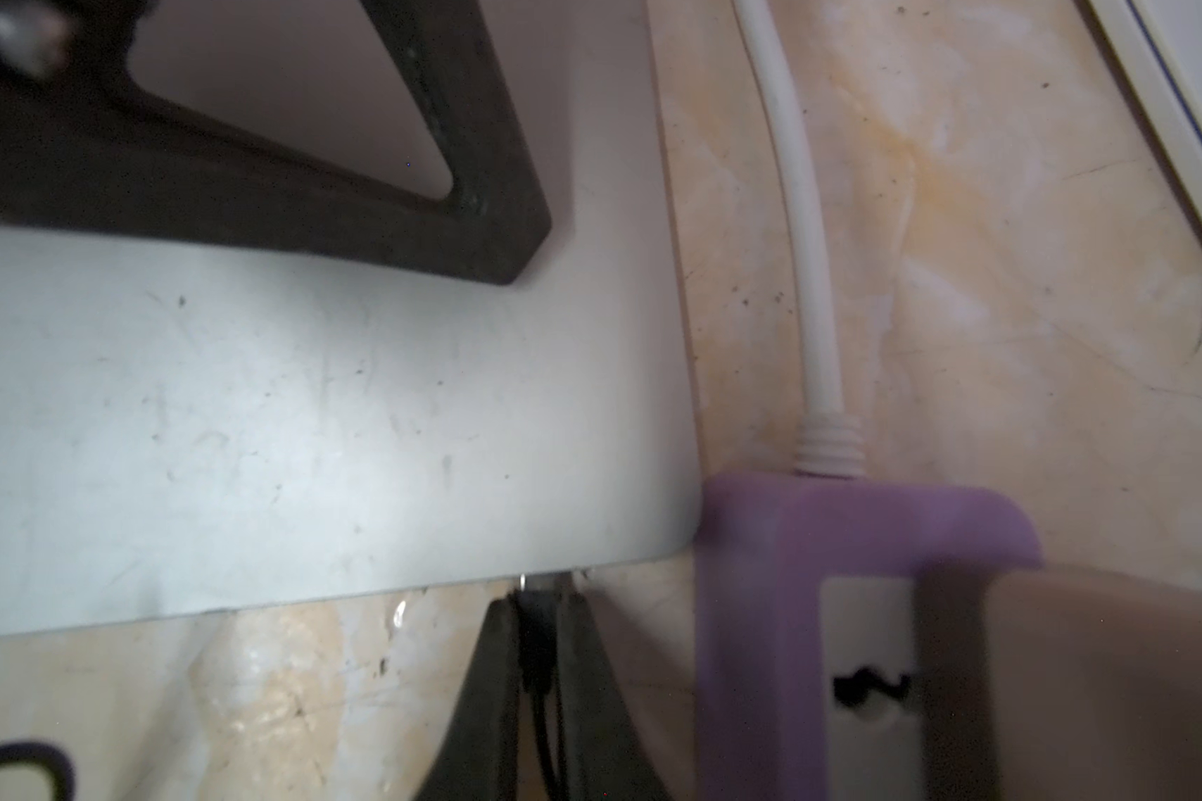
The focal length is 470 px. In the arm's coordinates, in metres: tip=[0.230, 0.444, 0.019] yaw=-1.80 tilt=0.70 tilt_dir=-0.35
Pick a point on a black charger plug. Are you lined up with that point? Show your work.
Black charger plug: at (537, 604)
Spot straight below the gripper: (535, 642)
Offset right in the picture ≈ 0.000 m
Offset up in the picture ≈ 0.007 m
Picture right, in the arm's axes = (cos(yaw), sin(yaw)) = (cos(-1.80), sin(-1.80)) = (-0.227, -0.974)
Picture up, in the arm's axes = (-sin(yaw), cos(yaw)) = (0.974, -0.227)
Move = offset right · picture right + offset up · picture up = 0.000 · (-0.227, -0.974) + 0.007 · (0.974, -0.227) = (0.007, -0.002) m
Target = tip + move = (0.230, 0.444) + (0.007, -0.002) = (0.237, 0.442) m
Distance to move = √(0.007² + (-0.002)²) = 0.007 m
Lined up (within 0.02 m)? 0.007 < 0.02, so yes
